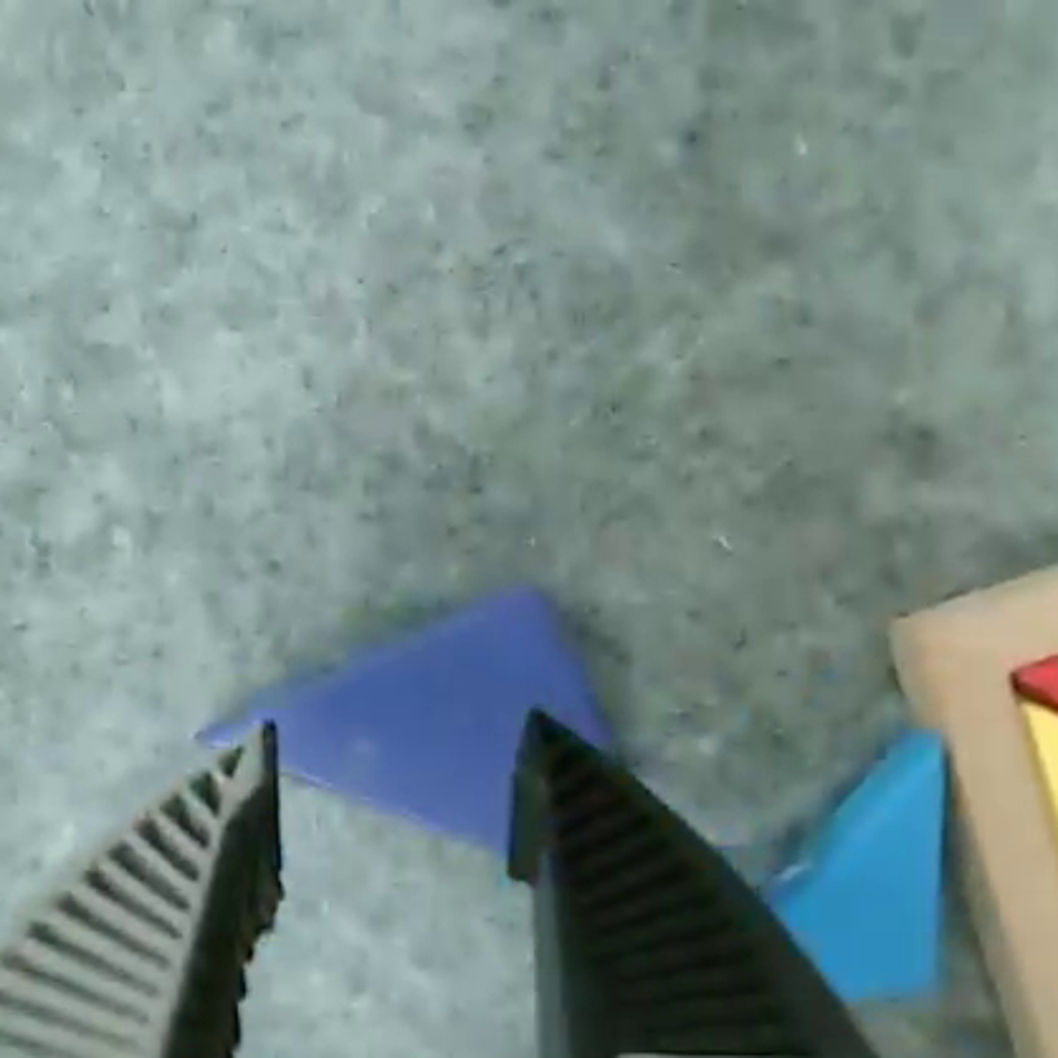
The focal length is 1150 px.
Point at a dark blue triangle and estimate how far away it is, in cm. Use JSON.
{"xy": [408, 732], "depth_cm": 14.3}
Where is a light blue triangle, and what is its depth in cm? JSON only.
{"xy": [859, 904], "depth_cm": 13.9}
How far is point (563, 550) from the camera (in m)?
0.150
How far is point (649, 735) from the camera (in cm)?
15.2
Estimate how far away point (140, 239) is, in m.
0.144
